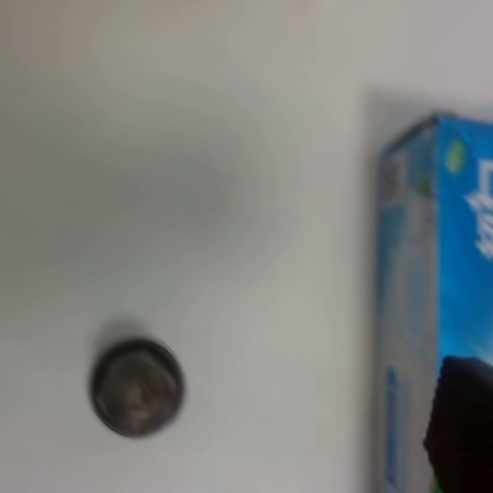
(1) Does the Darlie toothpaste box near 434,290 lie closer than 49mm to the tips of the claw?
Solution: no
